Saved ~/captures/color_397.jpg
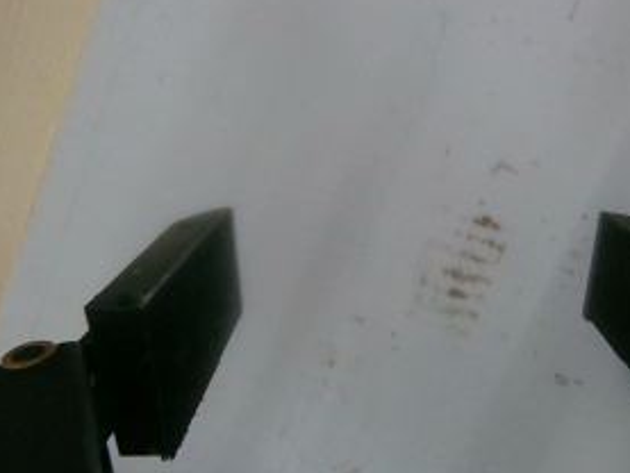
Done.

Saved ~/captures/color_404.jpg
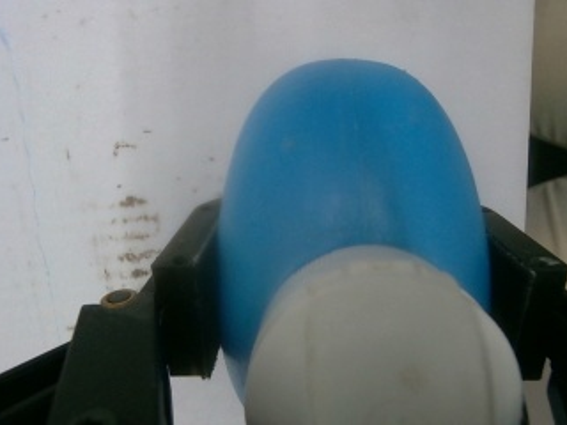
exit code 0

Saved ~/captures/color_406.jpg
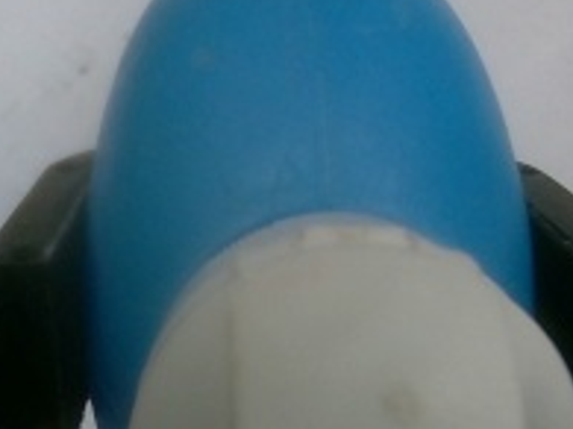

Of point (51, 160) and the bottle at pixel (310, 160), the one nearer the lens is the bottle at pixel (310, 160).
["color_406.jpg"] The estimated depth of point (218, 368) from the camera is 58 millimetres.
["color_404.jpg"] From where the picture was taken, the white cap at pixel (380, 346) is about 52 millimetres away.
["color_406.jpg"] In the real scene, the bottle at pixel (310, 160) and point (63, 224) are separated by 34 millimetres, point to point.
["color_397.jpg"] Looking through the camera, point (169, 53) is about 305 millimetres away.
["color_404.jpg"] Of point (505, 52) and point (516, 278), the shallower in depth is point (516, 278).
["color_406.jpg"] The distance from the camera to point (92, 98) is 354 millimetres.
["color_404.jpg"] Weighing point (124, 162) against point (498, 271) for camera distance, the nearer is point (498, 271).
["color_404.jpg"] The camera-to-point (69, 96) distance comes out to 233 millimetres.
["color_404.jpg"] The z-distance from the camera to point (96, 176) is 240 millimetres.
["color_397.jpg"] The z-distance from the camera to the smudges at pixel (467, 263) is 284 millimetres.
